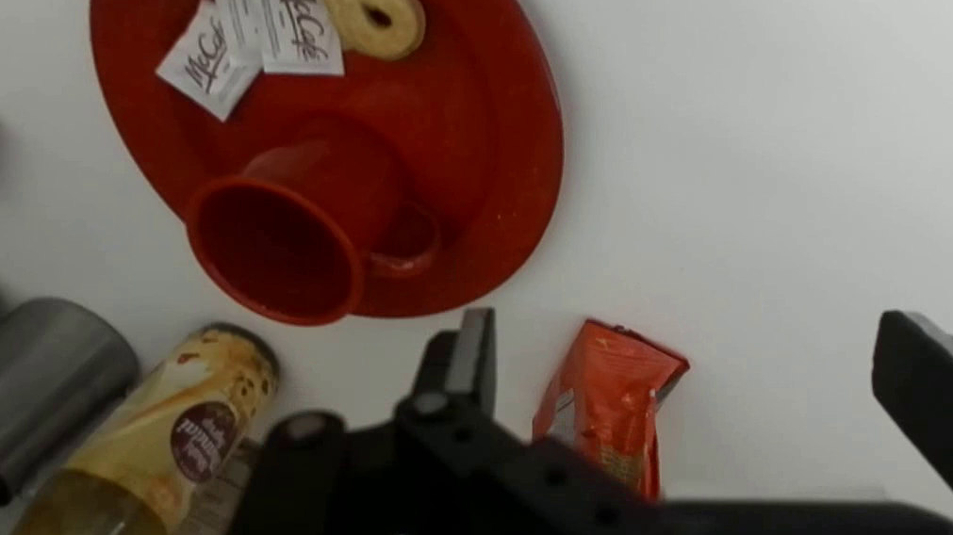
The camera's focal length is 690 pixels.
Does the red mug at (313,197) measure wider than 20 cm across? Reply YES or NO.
NO

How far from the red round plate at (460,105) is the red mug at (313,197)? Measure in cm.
roughly 9.7 cm

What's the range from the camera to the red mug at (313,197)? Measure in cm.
It's roughly 33.2 cm from the lens.

